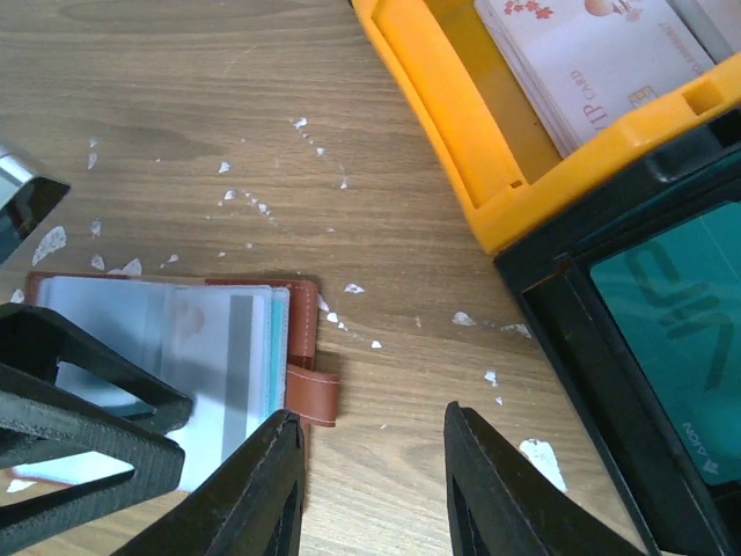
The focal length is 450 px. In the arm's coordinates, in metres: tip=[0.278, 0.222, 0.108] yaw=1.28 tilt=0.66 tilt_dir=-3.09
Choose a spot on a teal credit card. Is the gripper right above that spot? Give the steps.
Teal credit card: at (669, 290)
Spot straight below the gripper: (435, 393)
Gap right in the image ≈ 0.088 m
Gap up in the image ≈ 0.038 m
Image right, in the arm's axes = (cos(yaw), sin(yaw)) = (cos(1.28), sin(1.28)) = (0.287, 0.958)
Image up, in the arm's axes = (-sin(yaw), cos(yaw)) = (-0.958, 0.287)
Move = gap right × image right + gap up × image up = 0.088 × (0.287, 0.958) + 0.038 × (-0.958, 0.287) = (-0.011, 0.095) m
New position = tip + move = (0.278, 0.222) + (-0.011, 0.095) = (0.267, 0.317) m
Distance to move = √((-0.011)² + 0.095²) = 0.096 m
Lined up (within 0.02 m)? 0.096 ≥ 0.02, so no
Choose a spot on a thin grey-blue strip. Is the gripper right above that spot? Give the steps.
Thin grey-blue strip: at (240, 306)
Spot straight below the gripper: (435, 393)
Gap right in the image ≈ -0.083 m
Gap up in the image ≈ 0.038 m
Image right, in the arm's axes = (cos(yaw), sin(yaw)) = (cos(1.28), sin(1.28)) = (0.287, 0.958)
Image up, in the arm's axes = (-sin(yaw), cos(yaw)) = (-0.958, 0.287)
Move = gap right × image right + gap up × image up = -0.083 × (0.287, 0.958) + 0.038 × (-0.958, 0.287) = (-0.060, -0.069) m
New position = tip + move = (0.278, 0.222) + (-0.060, -0.069) = (0.218, 0.153) m
Distance to move = √((-0.060)² + (-0.069)²) = 0.091 m
Lined up (within 0.02 m)? 0.091 ≥ 0.02, so no
